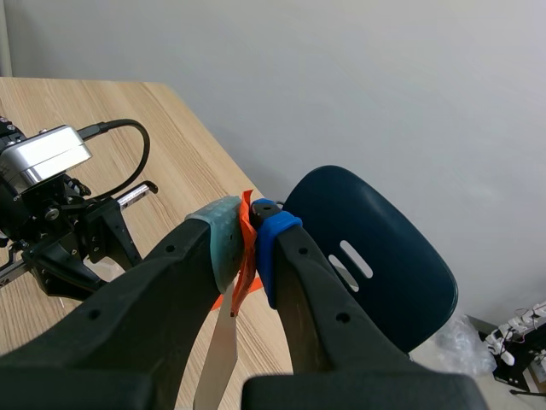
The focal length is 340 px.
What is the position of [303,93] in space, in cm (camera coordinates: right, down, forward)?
(8.4, -37.0, 112.7)

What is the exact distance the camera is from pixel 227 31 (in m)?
1.053

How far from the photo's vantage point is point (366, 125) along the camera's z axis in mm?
1157

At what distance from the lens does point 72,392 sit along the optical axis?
4.1 cm

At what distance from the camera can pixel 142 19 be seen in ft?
3.541

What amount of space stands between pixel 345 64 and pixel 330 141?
0.270 m

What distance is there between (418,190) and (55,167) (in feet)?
4.096

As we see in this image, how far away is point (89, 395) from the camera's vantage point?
4.1cm

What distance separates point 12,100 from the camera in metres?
0.684

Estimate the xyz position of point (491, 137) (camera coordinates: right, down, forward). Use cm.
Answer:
(71.7, -22.0, 111.0)

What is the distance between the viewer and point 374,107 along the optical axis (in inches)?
43.92

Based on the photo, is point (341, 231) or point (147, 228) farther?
point (341, 231)

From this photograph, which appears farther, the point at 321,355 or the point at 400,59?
the point at 400,59

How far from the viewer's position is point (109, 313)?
0.206 ft

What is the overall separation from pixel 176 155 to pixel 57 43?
0.851 meters

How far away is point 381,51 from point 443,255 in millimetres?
916

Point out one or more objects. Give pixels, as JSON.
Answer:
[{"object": "plate", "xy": [217, 360]}]

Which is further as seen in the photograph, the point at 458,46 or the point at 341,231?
the point at 458,46
